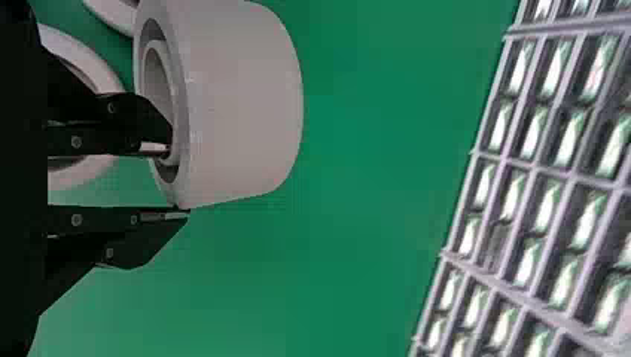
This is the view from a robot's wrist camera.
[request] Can you tell if pixel <203, 322> is more than 500 millimetres away from the camera?
[reply] no
[request] More than 180 millimetres between the camera and pixel <351, 319>?
[reply] yes
[request] How far is pixel <570, 261> from where the picture was taken?
[reply] 365 millimetres
[request] Pixel <350, 143> — depth?
[reply] 370 millimetres
[request] Camera-to-pixel <527, 259> range?
[reply] 405 millimetres
[request] If you stretched a string from pixel <203, 322> straight to pixel <527, 259>, how long would it be?
[reply] 397 millimetres
[request] More than 500 millimetres between the camera and pixel <317, 140>?
[reply] no
[request] Let me know whether pixel <584, 289> is farther from the camera than 100 millimetres.
[reply] yes
